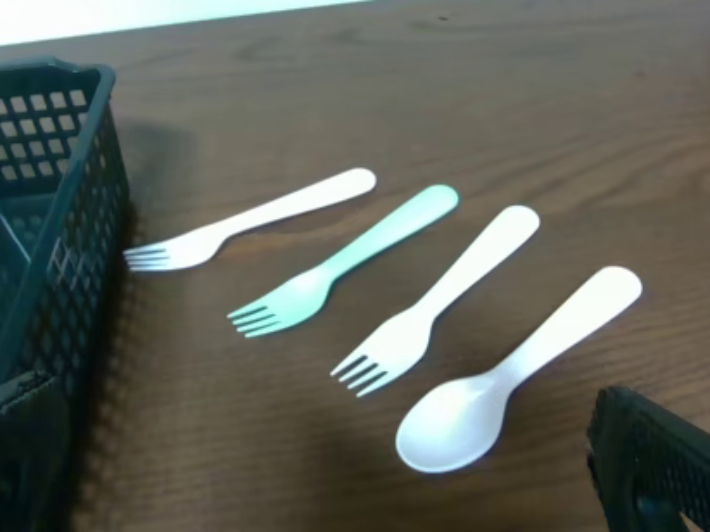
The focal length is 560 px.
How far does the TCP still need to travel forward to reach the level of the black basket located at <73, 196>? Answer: Approx. 157 mm
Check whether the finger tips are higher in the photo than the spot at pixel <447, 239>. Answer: No
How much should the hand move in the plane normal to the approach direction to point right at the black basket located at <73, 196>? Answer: 112 mm to the left / 23 mm down
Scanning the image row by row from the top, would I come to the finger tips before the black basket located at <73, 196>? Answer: No
